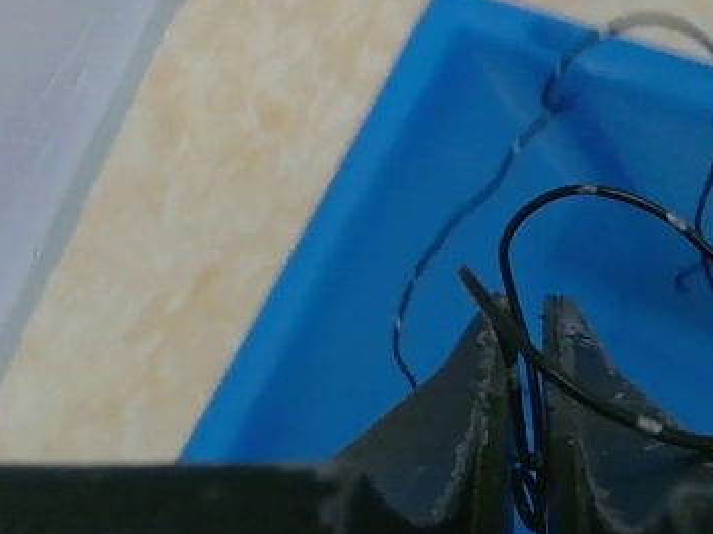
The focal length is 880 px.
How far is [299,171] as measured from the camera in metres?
0.37

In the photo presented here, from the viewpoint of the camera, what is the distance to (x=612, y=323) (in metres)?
0.28

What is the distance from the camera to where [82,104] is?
1.460 ft

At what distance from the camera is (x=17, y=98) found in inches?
16.85

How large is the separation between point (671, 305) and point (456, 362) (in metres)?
0.18

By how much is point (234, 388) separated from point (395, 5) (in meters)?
0.21

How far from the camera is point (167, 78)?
0.43m

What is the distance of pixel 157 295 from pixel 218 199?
4.7cm

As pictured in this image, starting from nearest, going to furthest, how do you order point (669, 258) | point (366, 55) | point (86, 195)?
point (669, 258)
point (366, 55)
point (86, 195)

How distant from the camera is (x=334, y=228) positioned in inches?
8.51

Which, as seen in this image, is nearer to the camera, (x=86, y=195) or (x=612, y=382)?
(x=612, y=382)

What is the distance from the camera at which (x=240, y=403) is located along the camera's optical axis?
0.21 meters

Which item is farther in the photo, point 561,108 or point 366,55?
point 366,55

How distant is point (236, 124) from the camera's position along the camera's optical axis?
39.6cm

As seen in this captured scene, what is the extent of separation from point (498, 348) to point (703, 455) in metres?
0.05

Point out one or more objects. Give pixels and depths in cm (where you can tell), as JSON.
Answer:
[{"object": "bin wall", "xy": [323, 285], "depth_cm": 21.6}, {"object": "curly black cable", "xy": [711, 262]}]

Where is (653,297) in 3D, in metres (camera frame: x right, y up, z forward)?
(0.098, -0.010, 0.280)

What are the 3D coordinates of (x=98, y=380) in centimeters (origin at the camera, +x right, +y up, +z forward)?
(-10.3, -4.6, 39.3)
